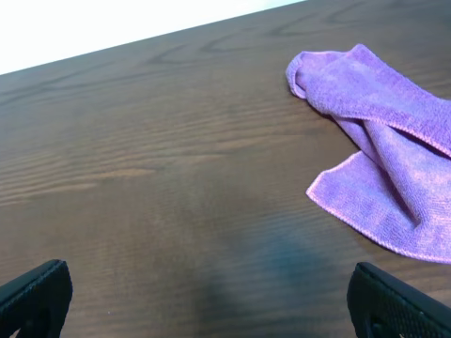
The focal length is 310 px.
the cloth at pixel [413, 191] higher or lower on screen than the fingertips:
higher
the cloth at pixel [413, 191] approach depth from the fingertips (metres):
0.114
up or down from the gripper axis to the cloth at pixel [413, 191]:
down
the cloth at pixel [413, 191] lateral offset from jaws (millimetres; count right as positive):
+147
